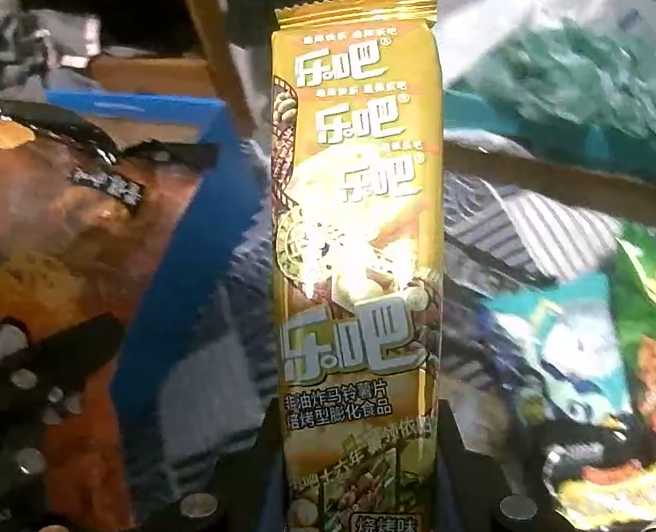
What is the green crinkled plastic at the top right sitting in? The green crinkled plastic is in a teal container.
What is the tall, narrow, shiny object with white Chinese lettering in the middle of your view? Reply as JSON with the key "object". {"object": "snack packet"}
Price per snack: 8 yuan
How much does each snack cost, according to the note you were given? 8 yuan
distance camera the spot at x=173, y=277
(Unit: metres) 0.315 meters.
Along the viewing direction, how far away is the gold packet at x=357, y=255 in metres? 0.101 meters.
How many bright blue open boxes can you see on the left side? There is one bright blue box on the left.
